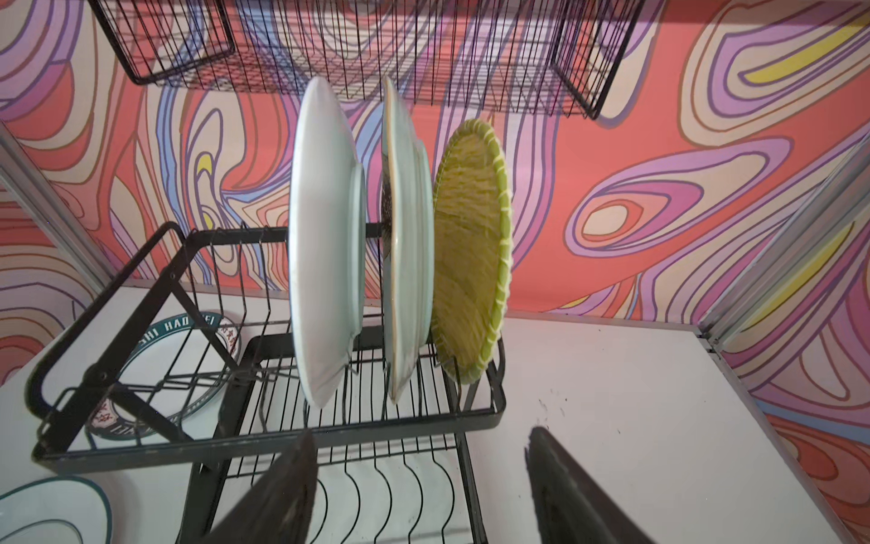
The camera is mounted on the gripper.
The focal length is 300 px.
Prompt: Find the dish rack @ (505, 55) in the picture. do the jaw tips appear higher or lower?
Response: Lower.

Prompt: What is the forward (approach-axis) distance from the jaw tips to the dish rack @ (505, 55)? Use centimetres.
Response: 37.3 centimetres.

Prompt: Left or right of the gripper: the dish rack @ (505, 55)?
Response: Right.

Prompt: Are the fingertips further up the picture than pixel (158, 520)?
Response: Yes.

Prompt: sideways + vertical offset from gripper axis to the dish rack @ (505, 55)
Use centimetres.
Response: 11.2 centimetres to the right; 14.0 centimetres up.

